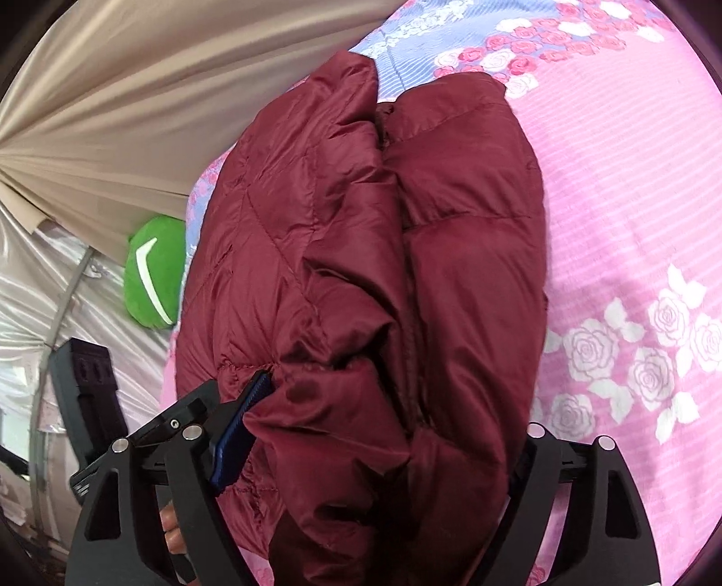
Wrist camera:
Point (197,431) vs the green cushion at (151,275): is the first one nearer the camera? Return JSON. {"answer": true}
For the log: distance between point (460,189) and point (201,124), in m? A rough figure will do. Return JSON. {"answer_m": 0.66}
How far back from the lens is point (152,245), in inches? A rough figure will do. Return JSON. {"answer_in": 27}
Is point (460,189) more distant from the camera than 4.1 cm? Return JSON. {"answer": true}
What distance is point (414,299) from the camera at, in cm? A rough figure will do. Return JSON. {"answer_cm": 10}
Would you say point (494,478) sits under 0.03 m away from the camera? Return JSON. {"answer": false}
